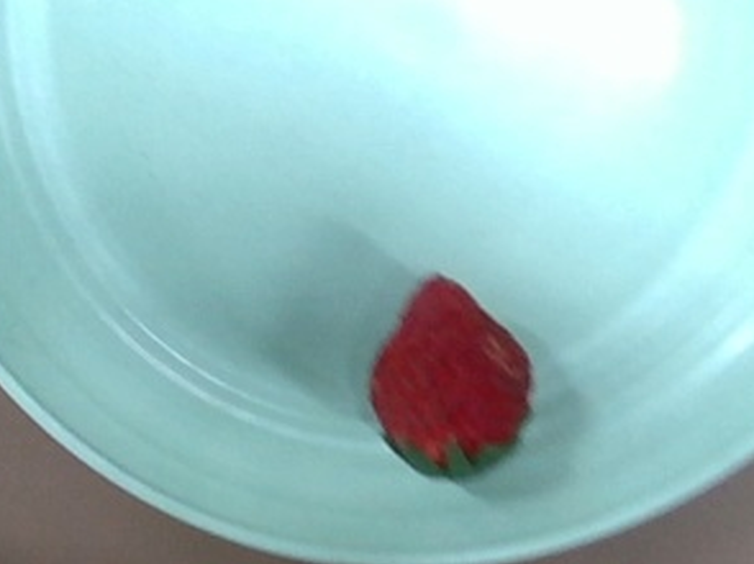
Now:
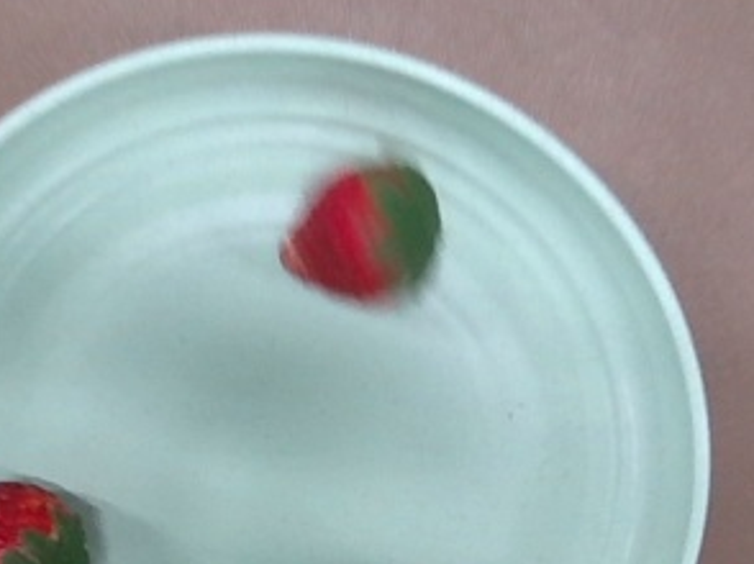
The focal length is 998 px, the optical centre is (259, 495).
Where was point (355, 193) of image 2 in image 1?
out of view
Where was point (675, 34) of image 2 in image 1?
out of view
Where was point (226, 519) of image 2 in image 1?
[330, 97]
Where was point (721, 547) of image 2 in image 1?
out of view
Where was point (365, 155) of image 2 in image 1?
out of view
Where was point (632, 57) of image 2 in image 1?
out of view
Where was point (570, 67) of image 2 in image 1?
out of view
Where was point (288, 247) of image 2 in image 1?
out of view
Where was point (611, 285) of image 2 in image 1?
out of view
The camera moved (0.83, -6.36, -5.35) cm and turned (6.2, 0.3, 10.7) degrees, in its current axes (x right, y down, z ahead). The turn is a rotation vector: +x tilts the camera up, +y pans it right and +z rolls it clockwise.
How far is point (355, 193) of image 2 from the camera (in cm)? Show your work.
Same point in image 1: out of view, so can't triangulate
Estimated depth ≈ 21.7 cm
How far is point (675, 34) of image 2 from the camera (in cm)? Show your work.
Same point in image 1: out of view, so can't triangulate
Estimated depth ≈ 21.8 cm
